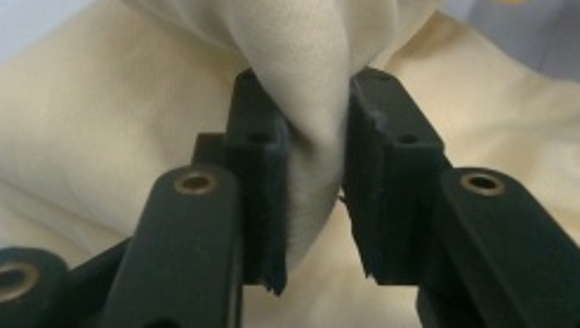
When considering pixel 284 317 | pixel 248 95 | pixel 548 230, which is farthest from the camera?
pixel 284 317

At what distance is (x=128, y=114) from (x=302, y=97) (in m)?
0.049

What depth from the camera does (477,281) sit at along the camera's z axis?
62 millimetres

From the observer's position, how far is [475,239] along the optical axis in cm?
6.4

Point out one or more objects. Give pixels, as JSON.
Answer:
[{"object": "garment", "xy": [130, 133]}]

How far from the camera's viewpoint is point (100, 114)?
12.0cm

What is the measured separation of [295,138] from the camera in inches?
3.79

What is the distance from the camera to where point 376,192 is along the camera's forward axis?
0.083 metres

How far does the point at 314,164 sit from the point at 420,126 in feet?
0.071

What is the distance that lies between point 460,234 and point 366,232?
0.023 m

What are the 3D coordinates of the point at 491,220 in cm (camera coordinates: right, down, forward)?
(2.6, 0.7, 6.7)

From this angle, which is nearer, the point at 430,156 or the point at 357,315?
the point at 430,156

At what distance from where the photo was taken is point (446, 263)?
0.074m

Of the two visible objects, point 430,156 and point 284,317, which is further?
point 284,317

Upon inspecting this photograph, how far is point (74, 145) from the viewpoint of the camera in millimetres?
116

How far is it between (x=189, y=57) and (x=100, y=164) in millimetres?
37

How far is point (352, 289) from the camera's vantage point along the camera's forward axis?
0.425 ft

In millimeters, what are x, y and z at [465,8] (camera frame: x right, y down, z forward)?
(80, -71, 236)
